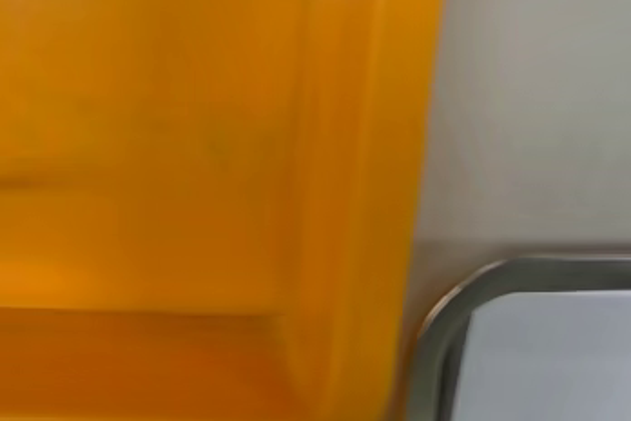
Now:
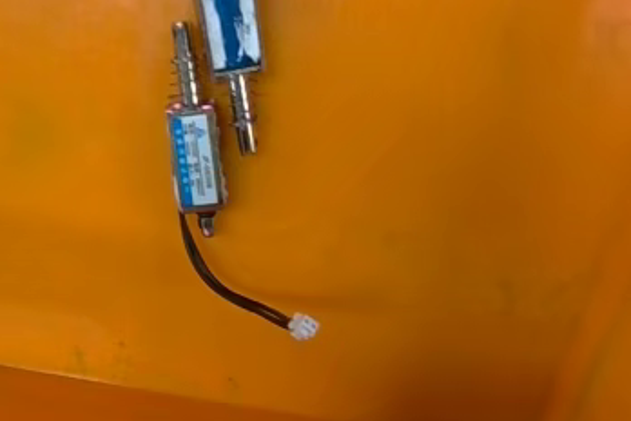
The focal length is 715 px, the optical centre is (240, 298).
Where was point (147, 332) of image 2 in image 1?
out of view
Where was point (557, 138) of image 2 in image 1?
out of view
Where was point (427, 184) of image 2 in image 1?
[104, 42]
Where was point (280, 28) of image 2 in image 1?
out of view
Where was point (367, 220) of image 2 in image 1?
[54, 88]
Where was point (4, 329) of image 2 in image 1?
out of view
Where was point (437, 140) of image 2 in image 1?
out of view
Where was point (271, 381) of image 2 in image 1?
[0, 276]
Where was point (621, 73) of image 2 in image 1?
out of view
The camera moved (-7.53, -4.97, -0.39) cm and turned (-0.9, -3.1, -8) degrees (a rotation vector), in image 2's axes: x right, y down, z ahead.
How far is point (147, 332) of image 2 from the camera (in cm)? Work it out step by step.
Match in image 1: out of view, so can't triangulate
Estimated depth ≈ 23.8 cm
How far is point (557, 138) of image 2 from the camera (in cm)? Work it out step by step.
Match in image 1: out of view, so can't triangulate
Estimated depth ≈ 21.3 cm
